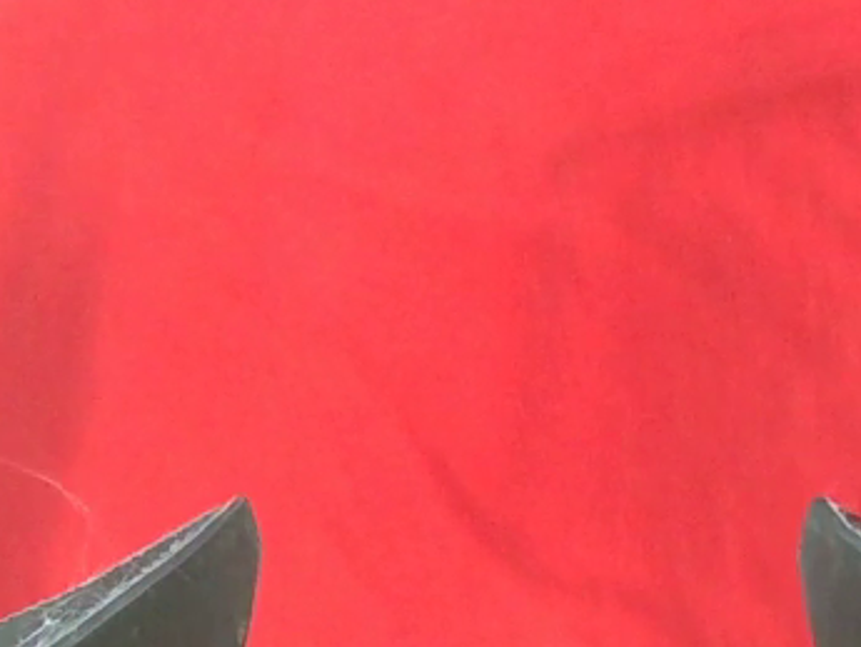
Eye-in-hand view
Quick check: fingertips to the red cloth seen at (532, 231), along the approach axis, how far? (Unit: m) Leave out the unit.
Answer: 0.234
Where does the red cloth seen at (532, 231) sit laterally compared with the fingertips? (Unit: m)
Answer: right by 0.002
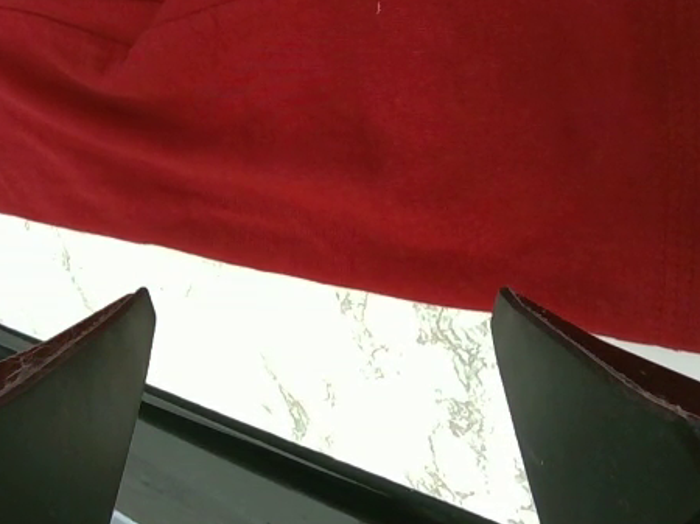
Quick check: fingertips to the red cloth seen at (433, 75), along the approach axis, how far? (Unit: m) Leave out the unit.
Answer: 0.075
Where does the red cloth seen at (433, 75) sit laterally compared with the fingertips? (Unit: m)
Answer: right by 0.035
